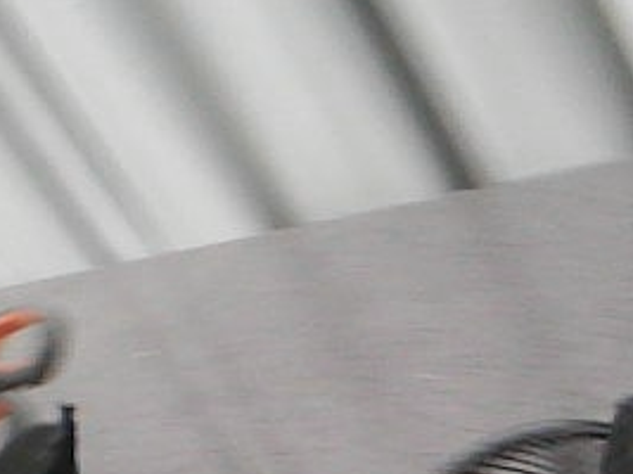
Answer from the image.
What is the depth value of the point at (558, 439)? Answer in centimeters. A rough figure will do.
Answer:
35 cm.
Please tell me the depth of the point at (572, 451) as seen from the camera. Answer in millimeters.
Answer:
351 mm.
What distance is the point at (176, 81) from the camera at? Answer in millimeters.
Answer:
841 mm.
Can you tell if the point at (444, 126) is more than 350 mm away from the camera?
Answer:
Yes.
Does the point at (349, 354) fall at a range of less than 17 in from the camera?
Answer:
No.
